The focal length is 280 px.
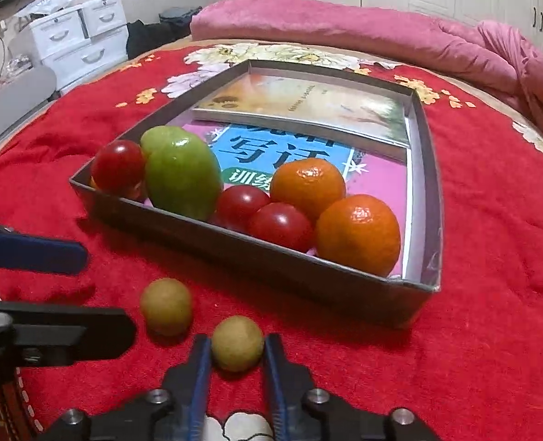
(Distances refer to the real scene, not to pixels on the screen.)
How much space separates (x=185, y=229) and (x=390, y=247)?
0.094 meters

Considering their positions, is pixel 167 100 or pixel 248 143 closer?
pixel 248 143

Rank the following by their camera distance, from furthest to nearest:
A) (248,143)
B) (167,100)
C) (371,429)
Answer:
(167,100)
(248,143)
(371,429)

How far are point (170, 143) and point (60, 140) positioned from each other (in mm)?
260

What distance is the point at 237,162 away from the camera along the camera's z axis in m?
0.208

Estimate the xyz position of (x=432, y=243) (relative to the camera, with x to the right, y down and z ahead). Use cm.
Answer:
(8.1, 0.8, 12.5)

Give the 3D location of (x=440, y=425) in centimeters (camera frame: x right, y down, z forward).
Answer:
(7.5, 8.0, 7.9)

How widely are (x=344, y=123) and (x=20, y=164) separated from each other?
380 mm

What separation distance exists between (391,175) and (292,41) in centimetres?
59.3

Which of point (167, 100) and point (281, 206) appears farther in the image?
point (167, 100)

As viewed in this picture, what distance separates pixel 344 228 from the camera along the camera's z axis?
0.115m

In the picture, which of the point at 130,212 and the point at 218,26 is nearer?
the point at 130,212

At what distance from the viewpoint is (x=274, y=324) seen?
12.3cm

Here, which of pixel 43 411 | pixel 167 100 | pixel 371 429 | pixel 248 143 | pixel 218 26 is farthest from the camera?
pixel 218 26

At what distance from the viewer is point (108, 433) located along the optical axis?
1.99 inches

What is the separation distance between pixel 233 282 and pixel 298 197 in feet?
0.177

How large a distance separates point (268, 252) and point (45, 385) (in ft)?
0.445

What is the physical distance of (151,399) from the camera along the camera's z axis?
0.065m

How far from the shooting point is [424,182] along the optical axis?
179 millimetres

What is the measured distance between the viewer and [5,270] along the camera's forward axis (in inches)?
5.50

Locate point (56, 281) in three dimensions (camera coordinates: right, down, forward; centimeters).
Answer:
(-13.3, 3.3, 13.6)

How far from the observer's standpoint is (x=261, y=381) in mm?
104

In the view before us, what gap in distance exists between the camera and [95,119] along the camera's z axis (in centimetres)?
29.3
